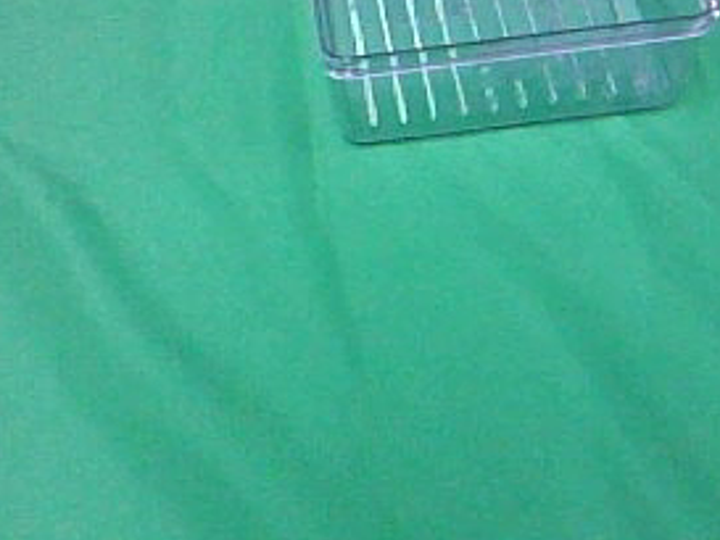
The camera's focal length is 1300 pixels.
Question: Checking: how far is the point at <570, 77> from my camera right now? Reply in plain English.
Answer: The distance between the lens and the point at <570, 77> is 43.7 centimeters.

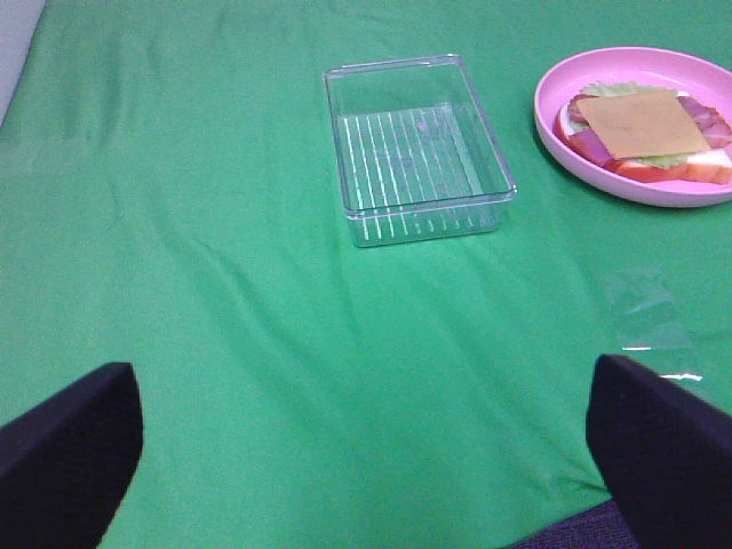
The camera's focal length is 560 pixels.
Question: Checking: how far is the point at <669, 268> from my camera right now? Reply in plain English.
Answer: The distance between the lens and the point at <669, 268> is 43.5 centimeters.

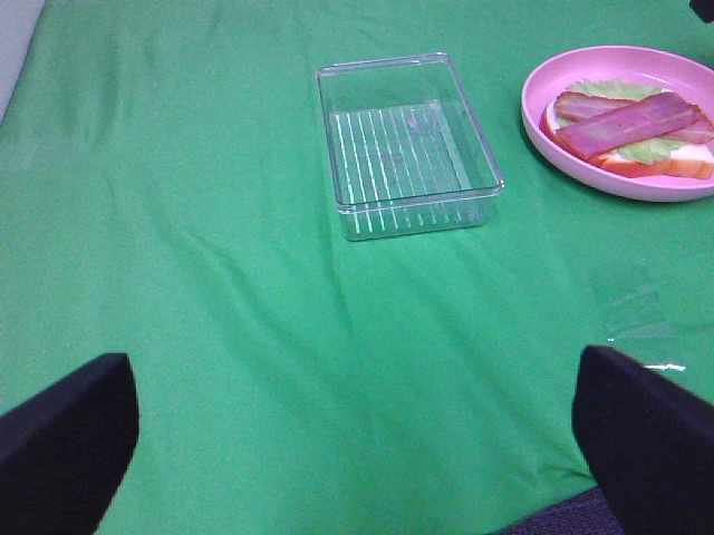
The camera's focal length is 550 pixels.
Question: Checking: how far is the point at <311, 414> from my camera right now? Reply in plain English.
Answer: The distance between the lens and the point at <311, 414> is 36.6 centimeters.

